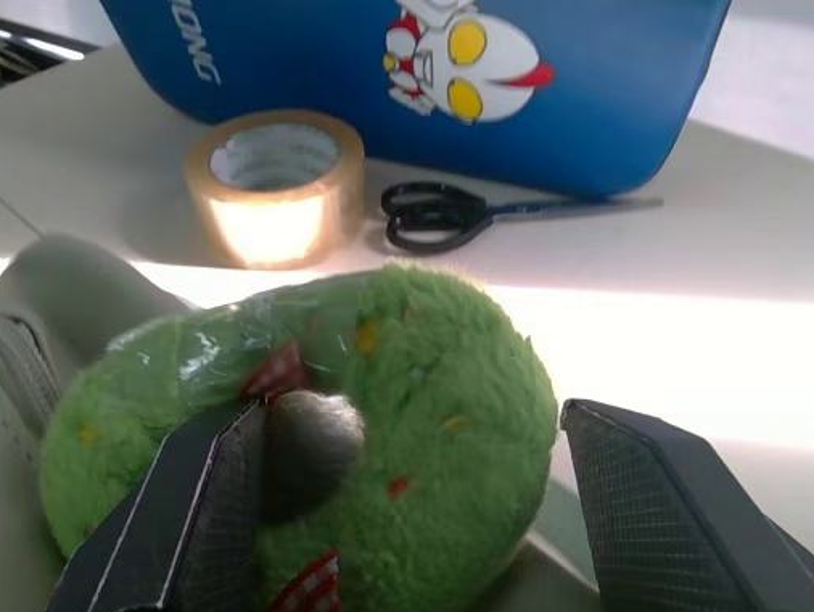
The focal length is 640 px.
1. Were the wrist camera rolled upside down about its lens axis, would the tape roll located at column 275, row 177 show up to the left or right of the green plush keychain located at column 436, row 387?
right
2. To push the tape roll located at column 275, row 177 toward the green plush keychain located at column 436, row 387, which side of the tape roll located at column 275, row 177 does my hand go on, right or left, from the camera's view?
left
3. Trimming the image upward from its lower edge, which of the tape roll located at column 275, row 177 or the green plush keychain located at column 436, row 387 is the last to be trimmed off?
the tape roll
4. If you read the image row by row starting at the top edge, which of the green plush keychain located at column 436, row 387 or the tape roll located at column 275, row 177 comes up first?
the tape roll
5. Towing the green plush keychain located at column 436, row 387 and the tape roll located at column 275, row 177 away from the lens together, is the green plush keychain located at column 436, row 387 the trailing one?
yes
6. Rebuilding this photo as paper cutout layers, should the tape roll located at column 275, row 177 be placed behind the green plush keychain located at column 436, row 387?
yes
